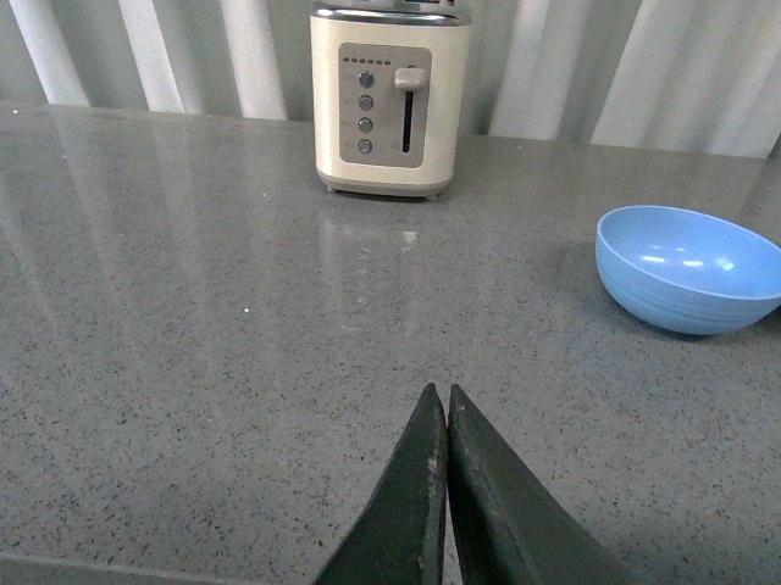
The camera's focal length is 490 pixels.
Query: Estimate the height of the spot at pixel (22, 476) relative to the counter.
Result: 0.000 metres
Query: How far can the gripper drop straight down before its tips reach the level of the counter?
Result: 0.140 metres
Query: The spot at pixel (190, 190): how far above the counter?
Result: 0.000 metres
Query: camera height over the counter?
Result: 0.214 metres
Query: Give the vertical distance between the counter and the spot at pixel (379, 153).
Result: 0.060 metres
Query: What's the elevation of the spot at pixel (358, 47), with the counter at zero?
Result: 0.156 metres
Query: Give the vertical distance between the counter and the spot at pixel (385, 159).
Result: 0.054 metres
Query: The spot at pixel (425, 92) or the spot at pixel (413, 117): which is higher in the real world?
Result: the spot at pixel (425, 92)
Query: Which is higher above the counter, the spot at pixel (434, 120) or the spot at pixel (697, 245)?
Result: the spot at pixel (434, 120)
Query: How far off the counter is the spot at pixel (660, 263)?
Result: 0.017 metres
